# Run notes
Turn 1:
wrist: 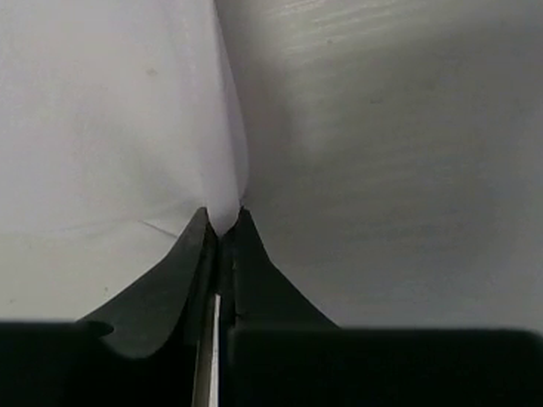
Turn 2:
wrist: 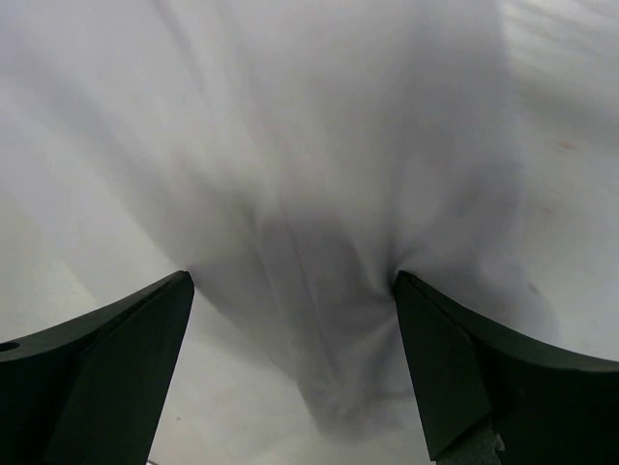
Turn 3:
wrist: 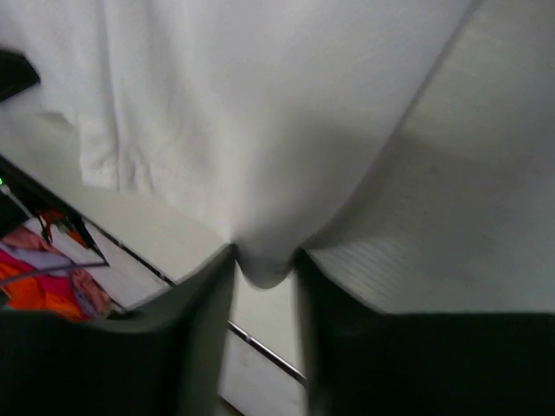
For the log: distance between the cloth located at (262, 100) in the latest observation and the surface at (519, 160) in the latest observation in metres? 0.070 metres.
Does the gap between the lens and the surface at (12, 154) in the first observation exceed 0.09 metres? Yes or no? Yes.
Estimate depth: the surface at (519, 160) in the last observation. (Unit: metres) 0.074 metres.
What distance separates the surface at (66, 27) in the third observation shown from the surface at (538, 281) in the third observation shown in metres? 0.189 metres.
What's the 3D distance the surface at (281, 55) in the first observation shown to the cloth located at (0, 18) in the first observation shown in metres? 0.069 metres.
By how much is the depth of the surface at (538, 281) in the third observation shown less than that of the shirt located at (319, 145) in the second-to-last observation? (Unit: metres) 0.039 metres.
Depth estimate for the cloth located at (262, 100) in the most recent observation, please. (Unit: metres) 0.107 metres.
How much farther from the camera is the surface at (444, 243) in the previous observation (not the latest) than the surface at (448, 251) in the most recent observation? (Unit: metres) 0.031 metres.
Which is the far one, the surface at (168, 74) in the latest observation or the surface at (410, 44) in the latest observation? The surface at (168, 74) in the latest observation.
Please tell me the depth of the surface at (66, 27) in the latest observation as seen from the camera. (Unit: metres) 0.142 metres.
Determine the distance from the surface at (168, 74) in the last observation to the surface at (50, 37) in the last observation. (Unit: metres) 0.070 metres.
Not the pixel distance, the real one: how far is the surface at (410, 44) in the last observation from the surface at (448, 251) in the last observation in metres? 0.061 metres.
